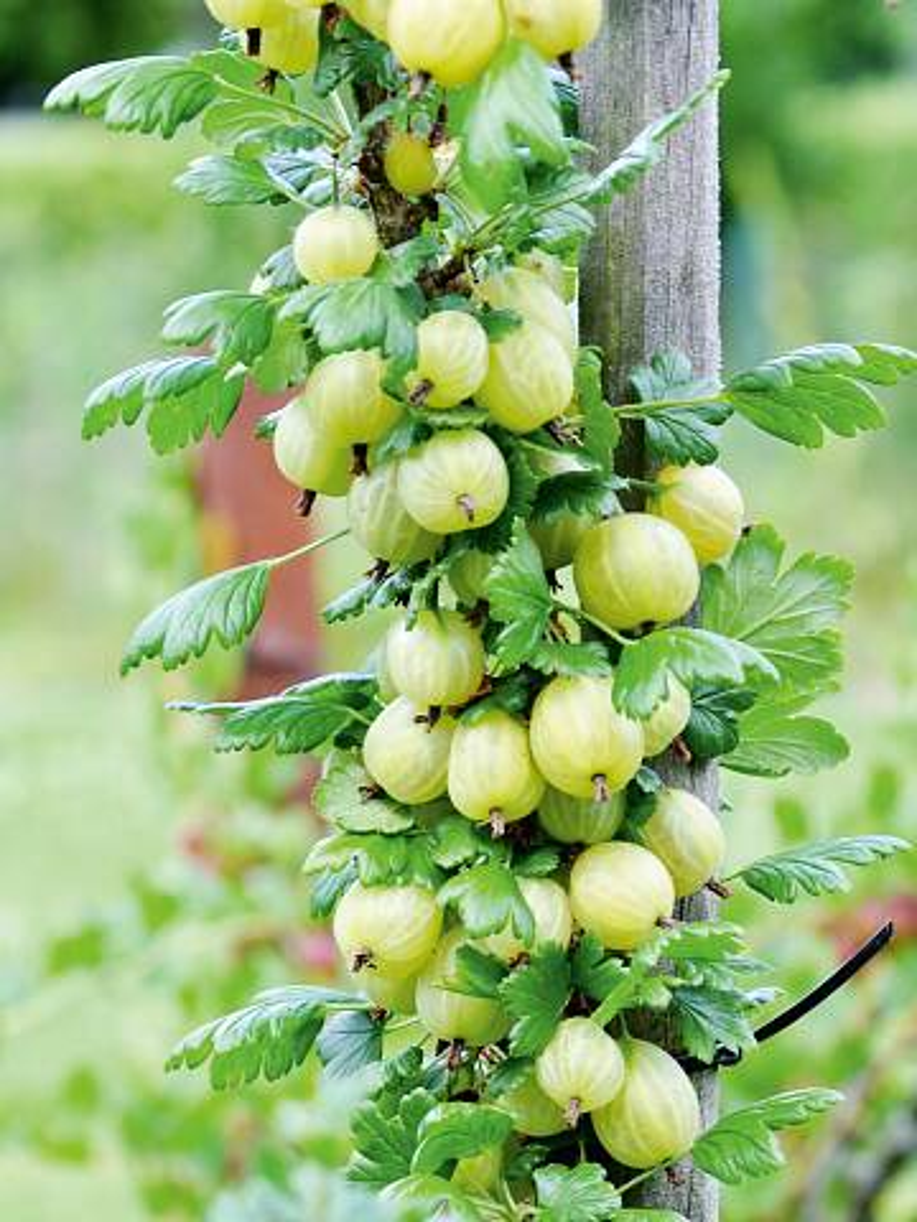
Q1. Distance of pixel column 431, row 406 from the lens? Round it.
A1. ~54 cm

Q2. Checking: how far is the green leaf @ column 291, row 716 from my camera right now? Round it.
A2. ~59 cm

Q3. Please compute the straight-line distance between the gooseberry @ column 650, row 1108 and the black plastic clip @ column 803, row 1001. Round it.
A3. ~7 cm

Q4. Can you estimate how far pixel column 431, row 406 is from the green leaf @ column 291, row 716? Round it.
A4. ~8 cm

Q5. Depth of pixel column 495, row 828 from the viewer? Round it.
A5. ~55 cm

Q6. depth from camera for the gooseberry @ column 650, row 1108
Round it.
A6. ~56 cm

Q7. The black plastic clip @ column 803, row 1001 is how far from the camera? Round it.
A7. ~62 cm

